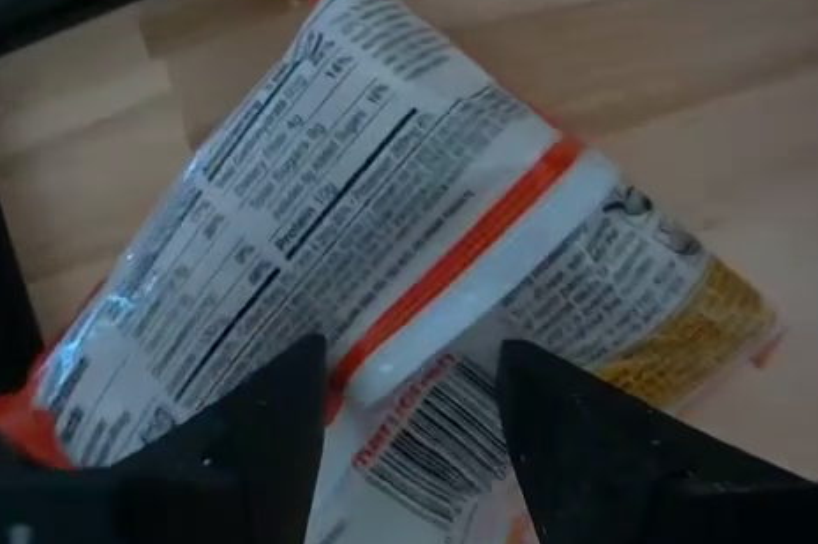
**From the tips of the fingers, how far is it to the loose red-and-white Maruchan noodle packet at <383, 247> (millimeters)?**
27 millimeters

